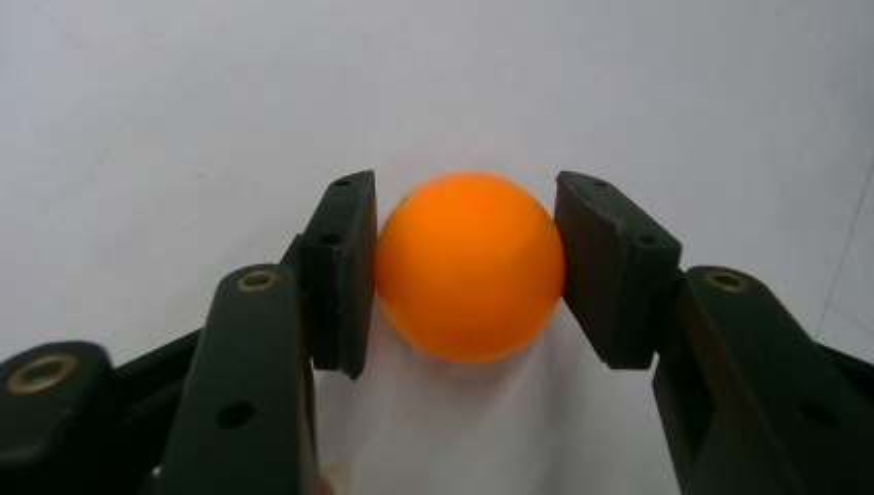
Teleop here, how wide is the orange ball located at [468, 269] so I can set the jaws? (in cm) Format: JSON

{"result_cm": 4.0}

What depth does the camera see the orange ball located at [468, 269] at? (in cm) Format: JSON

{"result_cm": 8.6}

